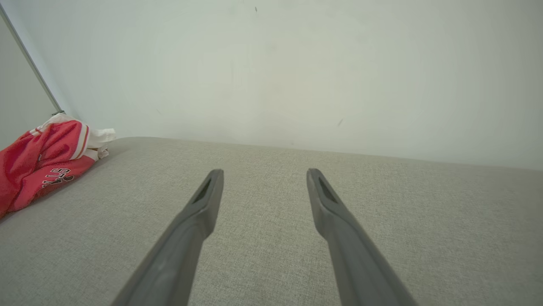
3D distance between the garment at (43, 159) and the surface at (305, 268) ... 44.5 centimeters
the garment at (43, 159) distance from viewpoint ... 32.9 centimeters
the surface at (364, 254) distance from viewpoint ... 6.3 centimeters
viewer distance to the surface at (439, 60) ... 35.4 centimeters
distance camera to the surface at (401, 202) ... 23.9 centimeters
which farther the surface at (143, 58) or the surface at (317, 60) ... the surface at (143, 58)
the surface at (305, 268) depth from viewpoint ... 18.2 centimeters
